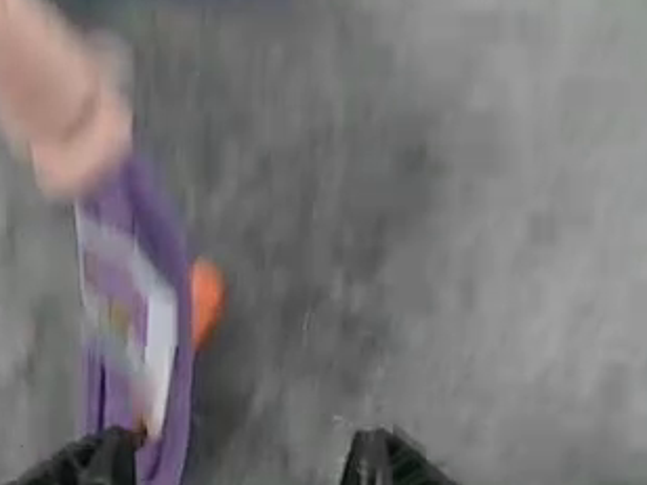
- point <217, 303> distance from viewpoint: 21.8 centimeters
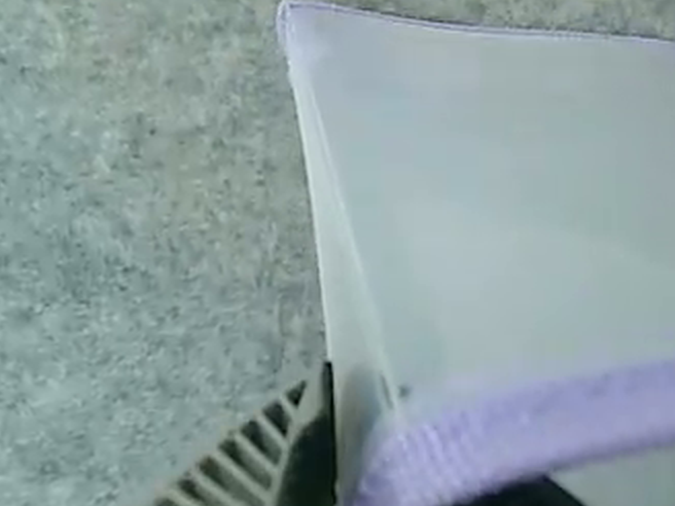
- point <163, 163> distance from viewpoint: 29.4 centimeters
